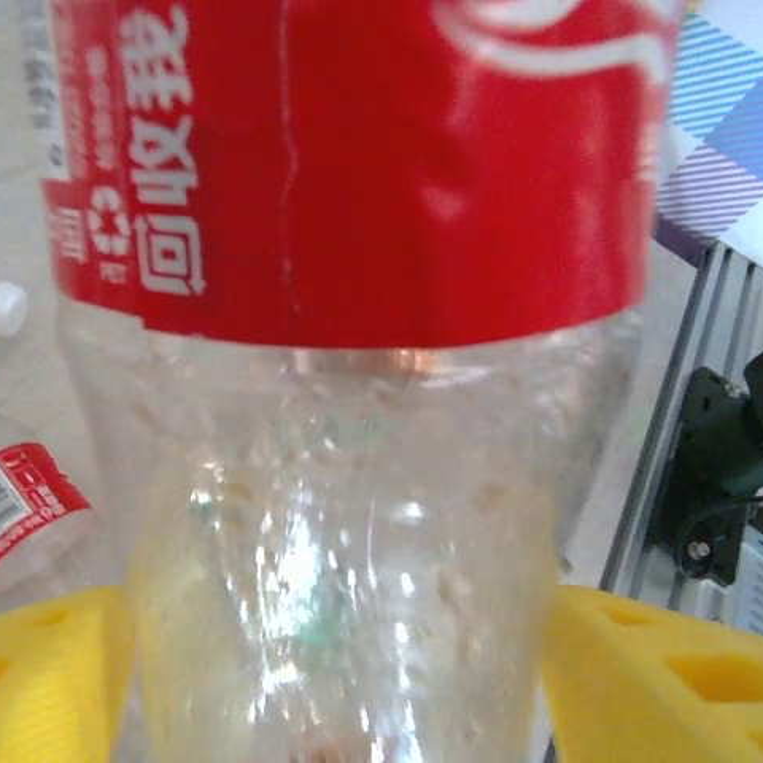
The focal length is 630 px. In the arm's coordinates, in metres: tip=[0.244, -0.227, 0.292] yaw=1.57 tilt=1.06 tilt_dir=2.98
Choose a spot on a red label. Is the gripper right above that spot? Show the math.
Red label: pixel (11, 493)
Spot straight below the gripper: (182, 741)
Error right in the picture ≈ -0.096 m
Error up in the picture ≈ 0.095 m
Picture right, in the arm's axes = (cos(yaw), sin(yaw)) = (cos(1.57), sin(1.57)) = (0.001, 1.000)
Picture up, in the arm's axes = (-sin(yaw), cos(yaw)) = (-1.000, 0.001)
Move = error right × picture right + error up × picture up = -0.096 × (0.001, 1.000) + 0.095 × (-1.000, 0.001) = (-0.095, -0.096) m
Goal = tip + move = (0.244, -0.227) + (-0.095, -0.096) = (0.149, -0.323) m
Length of the move = √((-0.095)² + (-0.096)²) = 0.135 m
Lined up (within 0.02 m)? 0.135 ≥ 0.02, so no
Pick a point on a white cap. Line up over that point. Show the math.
White cap: pixel (0, 302)
Spot straight below the gripper: (182, 741)
Error right in the picture ≈ -0.135 m
Error up in the picture ≈ 0.214 m
Picture right, in the arm's axes = (cos(yaw), sin(yaw)) = (cos(1.57), sin(1.57)) = (0.001, 1.000)
Picture up, in the arm's axes = (-sin(yaw), cos(yaw)) = (-1.000, 0.001)
Move = error right × picture right + error up × picture up = -0.135 × (0.001, 1.000) + 0.214 × (-1.000, 0.001) = (-0.214, -0.135) m
Goal = tip + move = (0.244, -0.227) + (-0.214, -0.135) = (0.030, -0.362) m
Length of the move = √((-0.214)² + (-0.135)²) = 0.253 m
Lined up before moving (within 0.02 m)? 0.253 ≥ 0.02, so no
